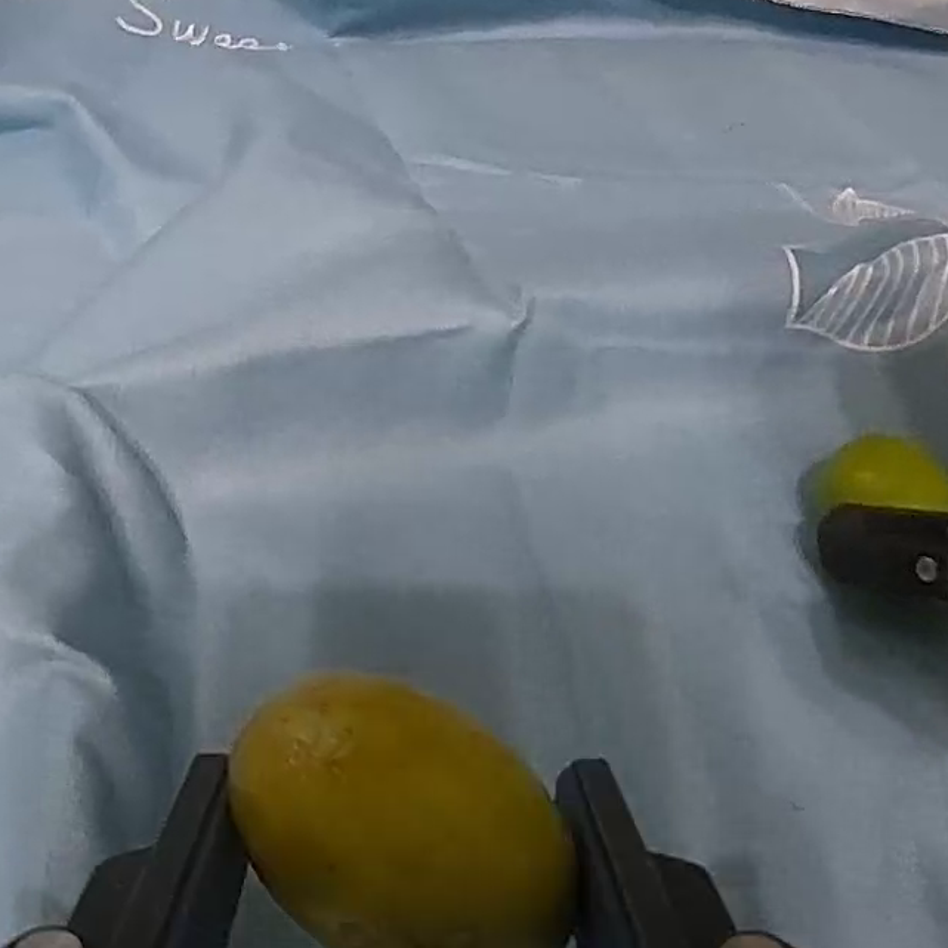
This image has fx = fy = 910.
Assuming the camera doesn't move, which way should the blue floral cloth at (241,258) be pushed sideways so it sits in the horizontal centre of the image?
right
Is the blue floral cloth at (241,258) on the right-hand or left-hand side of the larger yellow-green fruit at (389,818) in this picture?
left
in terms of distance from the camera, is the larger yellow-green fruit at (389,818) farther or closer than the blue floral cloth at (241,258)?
closer
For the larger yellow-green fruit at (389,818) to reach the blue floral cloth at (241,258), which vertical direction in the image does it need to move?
up
